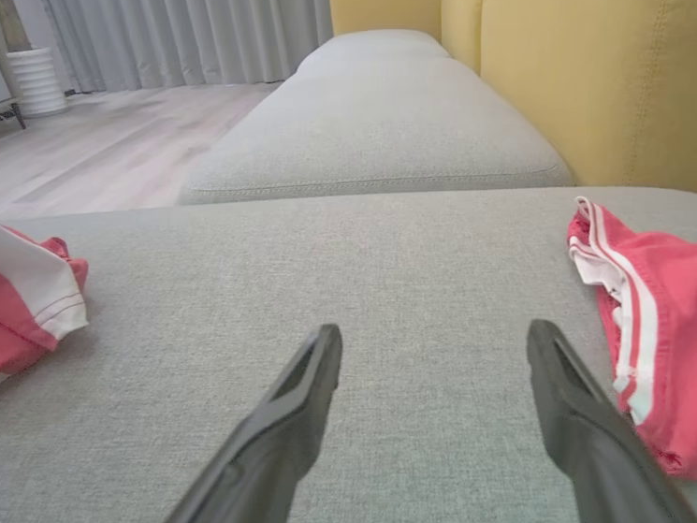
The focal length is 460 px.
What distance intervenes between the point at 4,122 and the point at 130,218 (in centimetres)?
336.9

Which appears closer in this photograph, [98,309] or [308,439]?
[308,439]

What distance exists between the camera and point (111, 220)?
0.45 metres

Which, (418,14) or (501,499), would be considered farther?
(418,14)

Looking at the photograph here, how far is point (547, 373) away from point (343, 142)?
626 mm

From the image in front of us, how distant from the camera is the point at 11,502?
0.19 m

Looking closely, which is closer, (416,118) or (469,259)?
(469,259)

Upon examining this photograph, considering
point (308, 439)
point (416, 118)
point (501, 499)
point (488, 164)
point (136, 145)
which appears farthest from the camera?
point (136, 145)

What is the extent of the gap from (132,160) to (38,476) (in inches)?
82.36

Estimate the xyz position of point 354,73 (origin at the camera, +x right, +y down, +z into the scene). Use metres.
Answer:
(0.018, -0.463, 1.190)

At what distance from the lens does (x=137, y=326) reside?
27.7cm

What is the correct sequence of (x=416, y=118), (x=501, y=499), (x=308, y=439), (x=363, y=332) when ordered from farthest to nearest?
(x=416, y=118) > (x=363, y=332) > (x=501, y=499) > (x=308, y=439)

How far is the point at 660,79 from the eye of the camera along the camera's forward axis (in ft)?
1.62

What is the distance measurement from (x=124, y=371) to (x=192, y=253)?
122mm

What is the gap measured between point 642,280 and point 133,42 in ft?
13.70

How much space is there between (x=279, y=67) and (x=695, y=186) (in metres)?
3.53

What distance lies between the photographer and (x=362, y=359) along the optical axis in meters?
0.23

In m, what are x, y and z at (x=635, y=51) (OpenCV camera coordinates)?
(0.333, -0.248, 0.506)

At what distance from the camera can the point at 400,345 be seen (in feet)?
0.77

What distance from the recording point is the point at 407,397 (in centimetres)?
20.7

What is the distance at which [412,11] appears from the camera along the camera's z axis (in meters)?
2.61

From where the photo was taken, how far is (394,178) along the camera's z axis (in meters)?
0.61

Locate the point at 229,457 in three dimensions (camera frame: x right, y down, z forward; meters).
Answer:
(-0.018, 0.031, 0.073)
